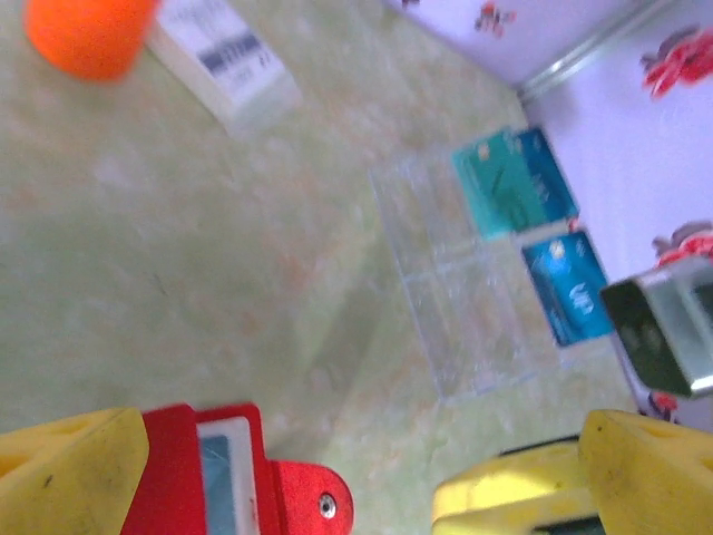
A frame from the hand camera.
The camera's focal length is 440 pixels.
Operator: Starting from the centre of the picture, which direction leads away from the stowed card at pixel x=226, y=446, left or right?
Robot: right
Operator: In a right-to-left scan of the image, is the stowed card at pixel x=226, y=446 met after or before the midpoint?
Robot: after
Operator: To crop the stowed card at pixel x=226, y=446 out of the photo while keeping the blue credit card at pixel x=563, y=264, which edge should you trim from: bottom or top?
Robot: bottom
